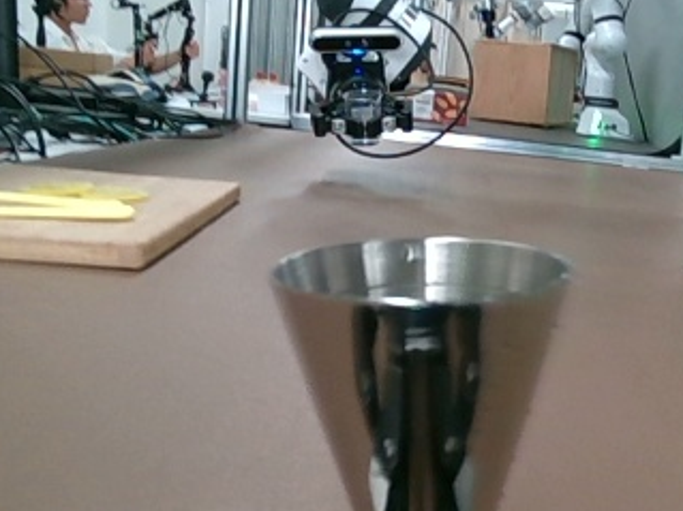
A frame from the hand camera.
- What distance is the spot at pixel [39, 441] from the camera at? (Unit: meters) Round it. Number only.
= 0.33
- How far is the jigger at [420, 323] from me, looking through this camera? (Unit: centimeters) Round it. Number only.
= 11
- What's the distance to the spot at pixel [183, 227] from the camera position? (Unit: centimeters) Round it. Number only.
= 68
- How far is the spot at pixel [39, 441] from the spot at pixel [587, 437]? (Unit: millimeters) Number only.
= 217
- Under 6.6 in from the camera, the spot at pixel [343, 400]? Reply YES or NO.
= YES
